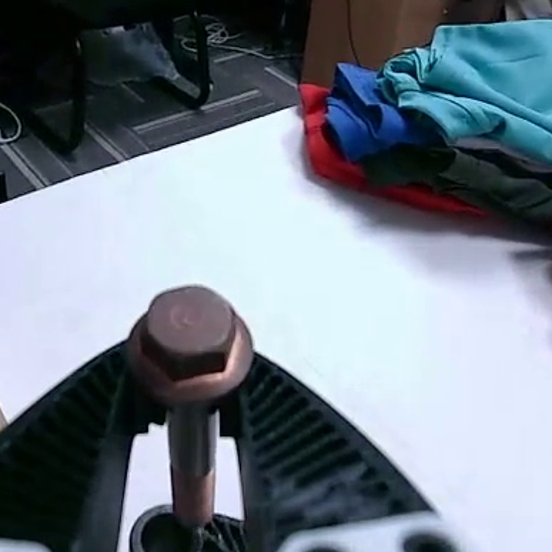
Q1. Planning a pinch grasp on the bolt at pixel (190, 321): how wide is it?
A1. ~0.017 m

